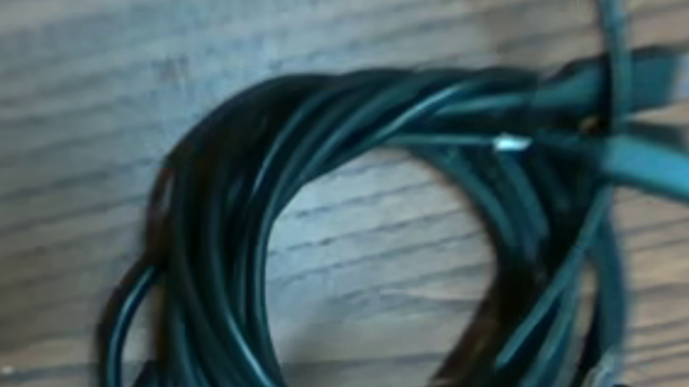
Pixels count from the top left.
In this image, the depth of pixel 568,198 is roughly 18 centimeters.
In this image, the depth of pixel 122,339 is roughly 17 centimeters.
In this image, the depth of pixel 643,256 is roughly 21 centimeters.
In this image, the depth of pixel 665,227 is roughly 21 centimeters.
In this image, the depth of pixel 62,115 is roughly 17 centimeters.
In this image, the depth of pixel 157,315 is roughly 17 centimeters.
